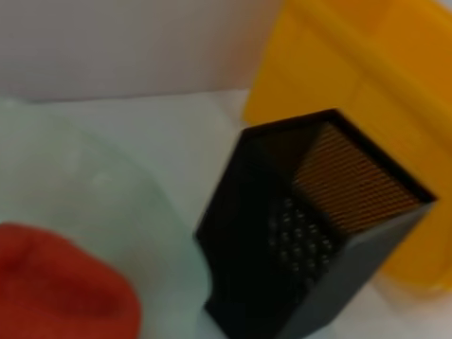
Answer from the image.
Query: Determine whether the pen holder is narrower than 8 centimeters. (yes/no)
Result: no
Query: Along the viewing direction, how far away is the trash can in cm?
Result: The camera is 34.5 centimeters from the trash can.
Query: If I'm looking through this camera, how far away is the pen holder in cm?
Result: 25.2 centimeters.
